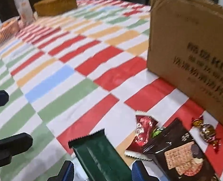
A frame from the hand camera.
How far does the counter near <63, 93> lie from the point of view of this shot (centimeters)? 25.0 cm
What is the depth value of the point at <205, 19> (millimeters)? 131 mm
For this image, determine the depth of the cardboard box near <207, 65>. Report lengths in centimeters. 16.3 cm
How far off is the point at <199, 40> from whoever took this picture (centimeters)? 15.4 cm
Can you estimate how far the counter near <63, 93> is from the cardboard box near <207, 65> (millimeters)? 233 mm
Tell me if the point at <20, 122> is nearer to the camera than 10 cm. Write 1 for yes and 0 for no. 0
